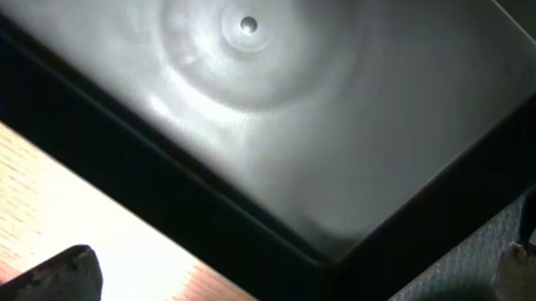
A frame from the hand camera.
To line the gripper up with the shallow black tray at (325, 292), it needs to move 15 millimetres right.
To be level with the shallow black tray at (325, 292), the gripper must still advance 101 millimetres.
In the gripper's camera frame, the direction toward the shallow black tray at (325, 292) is down.
